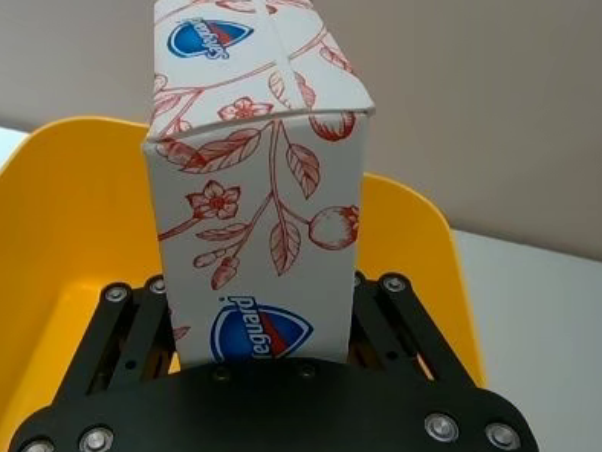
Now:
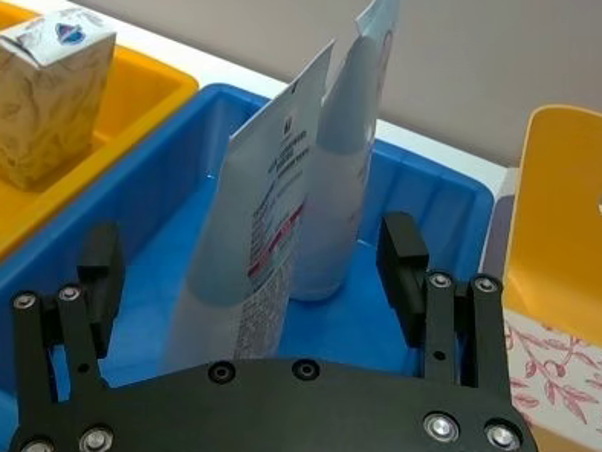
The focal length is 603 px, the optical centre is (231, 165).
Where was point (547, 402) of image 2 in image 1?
out of view
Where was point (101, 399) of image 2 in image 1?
on the gripper
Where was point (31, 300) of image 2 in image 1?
on the gripper
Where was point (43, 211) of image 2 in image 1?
out of view
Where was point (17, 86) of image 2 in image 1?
out of view
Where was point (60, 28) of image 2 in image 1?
out of view
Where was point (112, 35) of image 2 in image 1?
out of view
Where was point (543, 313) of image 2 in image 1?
hidden
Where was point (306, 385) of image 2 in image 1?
on the gripper
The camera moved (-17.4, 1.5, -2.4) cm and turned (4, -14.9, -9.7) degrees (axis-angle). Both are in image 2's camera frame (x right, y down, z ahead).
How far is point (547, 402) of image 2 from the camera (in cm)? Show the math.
In image 1: out of view, so can't triangulate
Estimated depth ≈ 26.8 cm
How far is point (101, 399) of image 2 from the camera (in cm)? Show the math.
In image 1: it moves with the camera, so can't triangulate
Estimated depth ≈ 11.3 cm
